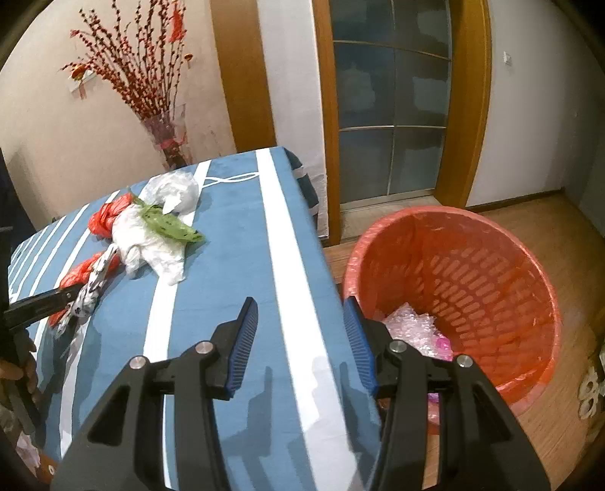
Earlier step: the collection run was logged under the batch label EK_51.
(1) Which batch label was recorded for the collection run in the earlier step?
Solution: The recorded batch label was EK_51.
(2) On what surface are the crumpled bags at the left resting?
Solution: A table with a blue-and-white striped cloth
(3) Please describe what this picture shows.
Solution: Two black grippers with blue-grey finger pads are positioned over a striped tablecloth holding crumpled plastic bags, beside a reddish-orange basket, with a vase of red-berried branches and a glass-paned door in the background.
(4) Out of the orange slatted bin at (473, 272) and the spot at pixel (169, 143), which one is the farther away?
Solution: The spot at pixel (169, 143).
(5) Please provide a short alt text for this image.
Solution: Robotic grippers face a table of crumpled plastic bags and a lined basket in a domestic room.
